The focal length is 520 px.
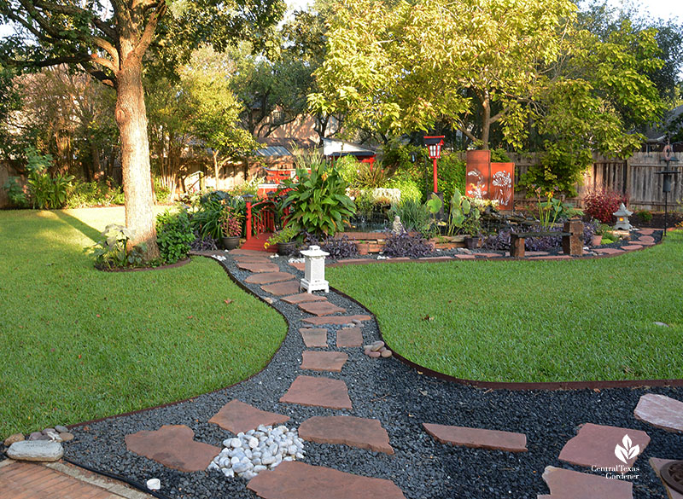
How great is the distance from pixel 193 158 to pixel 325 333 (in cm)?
1880

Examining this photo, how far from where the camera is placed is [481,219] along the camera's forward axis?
374 inches

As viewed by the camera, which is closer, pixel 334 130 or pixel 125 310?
pixel 125 310

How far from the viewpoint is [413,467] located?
2.51m

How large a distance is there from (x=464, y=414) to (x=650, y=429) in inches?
37.9

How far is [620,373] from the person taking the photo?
3.39m

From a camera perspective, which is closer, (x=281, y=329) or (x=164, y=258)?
(x=281, y=329)

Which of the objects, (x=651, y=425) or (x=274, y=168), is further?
(x=274, y=168)

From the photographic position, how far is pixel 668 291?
5.56 m

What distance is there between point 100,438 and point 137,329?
196cm

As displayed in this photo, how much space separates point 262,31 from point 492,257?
5.53 metres

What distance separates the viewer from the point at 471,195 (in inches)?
458

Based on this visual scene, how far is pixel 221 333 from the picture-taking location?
451cm

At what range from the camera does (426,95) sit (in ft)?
41.1

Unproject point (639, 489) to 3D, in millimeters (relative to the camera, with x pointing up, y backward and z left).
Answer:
(-1055, -2271, -1313)

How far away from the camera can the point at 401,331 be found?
4.39m

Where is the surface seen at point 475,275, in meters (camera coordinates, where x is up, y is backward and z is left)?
(-0.33, -6.67, -1.74)

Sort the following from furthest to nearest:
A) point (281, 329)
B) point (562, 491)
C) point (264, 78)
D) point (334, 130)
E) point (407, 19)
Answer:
1. point (334, 130)
2. point (264, 78)
3. point (407, 19)
4. point (281, 329)
5. point (562, 491)

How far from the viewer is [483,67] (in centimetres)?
1285

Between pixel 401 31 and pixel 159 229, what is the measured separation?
312 inches

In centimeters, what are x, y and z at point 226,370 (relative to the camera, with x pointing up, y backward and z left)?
(-86, -367, 82)

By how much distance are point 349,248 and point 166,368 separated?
185 inches

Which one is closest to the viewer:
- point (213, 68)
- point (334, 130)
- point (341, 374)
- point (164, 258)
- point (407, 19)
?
point (341, 374)
